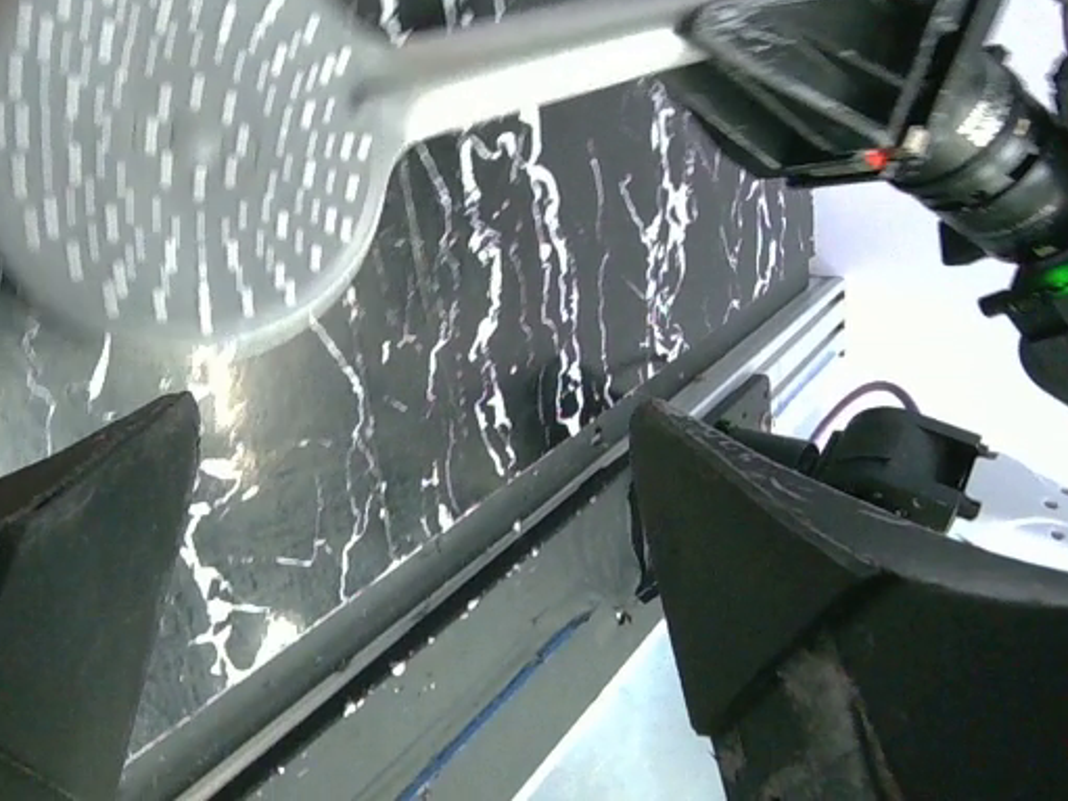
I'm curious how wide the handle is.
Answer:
2.9 centimetres, roughly.
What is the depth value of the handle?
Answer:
24.9 centimetres from the camera.
